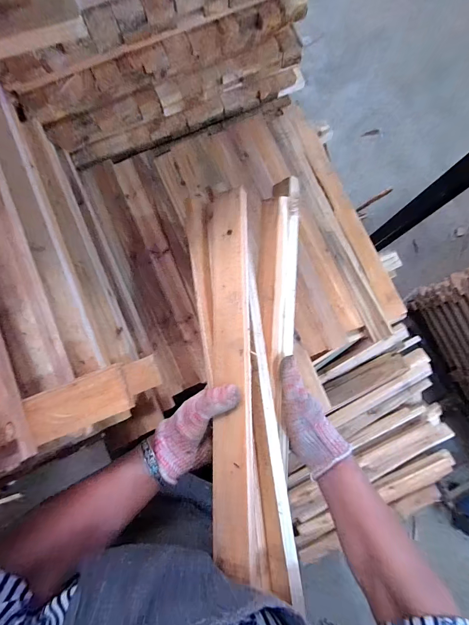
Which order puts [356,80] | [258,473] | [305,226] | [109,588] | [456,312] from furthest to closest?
1. [356,80]
2. [456,312]
3. [305,226]
4. [258,473]
5. [109,588]

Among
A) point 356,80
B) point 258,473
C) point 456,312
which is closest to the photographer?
point 258,473

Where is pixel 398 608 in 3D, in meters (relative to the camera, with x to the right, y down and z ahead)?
(0.164, 0.296, 0.292)

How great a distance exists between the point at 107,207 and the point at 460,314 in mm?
1817

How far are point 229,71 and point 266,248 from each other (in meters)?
0.397

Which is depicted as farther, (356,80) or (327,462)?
(356,80)

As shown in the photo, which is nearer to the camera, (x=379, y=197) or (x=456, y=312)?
(x=456, y=312)

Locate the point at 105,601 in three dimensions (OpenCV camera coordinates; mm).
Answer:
(-88, 196, 198)

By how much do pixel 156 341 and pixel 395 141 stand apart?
233.8cm

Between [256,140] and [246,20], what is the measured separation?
181 millimetres

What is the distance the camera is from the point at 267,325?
39.2cm

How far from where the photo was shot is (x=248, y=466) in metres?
0.313

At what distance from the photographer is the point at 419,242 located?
6.835 feet

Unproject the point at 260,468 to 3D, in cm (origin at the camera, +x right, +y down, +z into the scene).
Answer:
(3.2, 19.1, 35.7)

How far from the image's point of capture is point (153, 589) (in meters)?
0.218

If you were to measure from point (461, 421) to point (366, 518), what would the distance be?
7.063 feet

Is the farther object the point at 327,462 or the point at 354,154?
the point at 354,154

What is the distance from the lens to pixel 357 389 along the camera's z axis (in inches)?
30.79

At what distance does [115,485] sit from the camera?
0.327 metres

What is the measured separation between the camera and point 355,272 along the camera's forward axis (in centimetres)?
57.8

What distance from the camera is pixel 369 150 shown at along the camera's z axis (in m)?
2.098

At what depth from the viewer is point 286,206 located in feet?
1.294

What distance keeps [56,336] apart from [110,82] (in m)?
0.451
